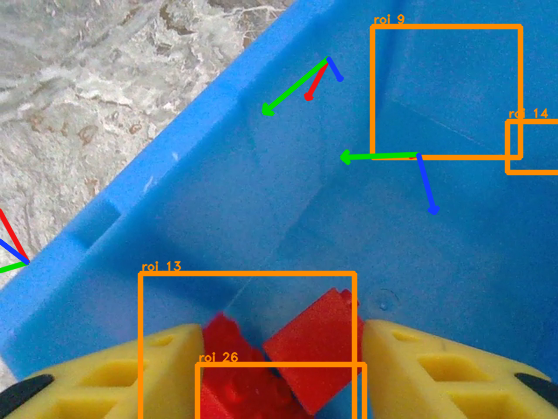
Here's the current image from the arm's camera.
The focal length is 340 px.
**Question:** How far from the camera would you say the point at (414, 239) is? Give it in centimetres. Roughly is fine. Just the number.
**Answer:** 18

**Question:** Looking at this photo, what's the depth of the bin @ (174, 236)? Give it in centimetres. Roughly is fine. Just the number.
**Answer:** 10

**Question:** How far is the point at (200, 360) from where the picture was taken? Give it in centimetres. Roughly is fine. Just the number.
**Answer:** 9

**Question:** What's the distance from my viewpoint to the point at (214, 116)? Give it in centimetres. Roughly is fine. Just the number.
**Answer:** 9

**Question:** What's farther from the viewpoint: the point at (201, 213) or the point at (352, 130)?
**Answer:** point at (352, 130)

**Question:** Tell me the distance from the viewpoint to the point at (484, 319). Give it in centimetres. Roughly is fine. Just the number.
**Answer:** 16

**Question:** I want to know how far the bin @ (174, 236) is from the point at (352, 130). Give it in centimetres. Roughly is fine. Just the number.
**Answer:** 12

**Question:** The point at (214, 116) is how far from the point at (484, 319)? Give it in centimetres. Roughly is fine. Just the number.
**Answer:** 16

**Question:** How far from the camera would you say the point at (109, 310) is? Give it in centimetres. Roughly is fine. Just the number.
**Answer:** 9

